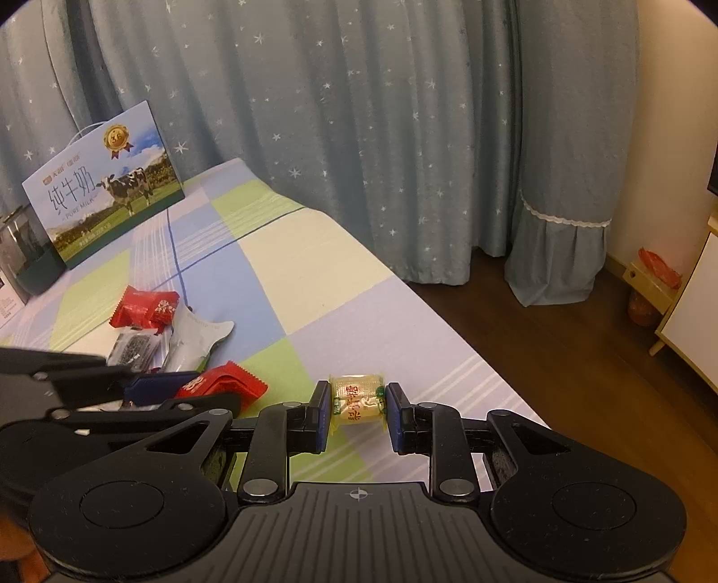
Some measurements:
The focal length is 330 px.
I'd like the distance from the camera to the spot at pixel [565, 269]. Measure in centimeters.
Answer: The camera is 107.9 cm from the spot at pixel [565, 269].
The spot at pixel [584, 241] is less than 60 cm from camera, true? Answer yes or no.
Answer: No.
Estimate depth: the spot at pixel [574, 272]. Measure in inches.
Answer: That's 42.2 in.
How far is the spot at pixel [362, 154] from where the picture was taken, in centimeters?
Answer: About 96.0 cm from the camera.
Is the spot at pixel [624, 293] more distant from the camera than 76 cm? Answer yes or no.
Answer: Yes.
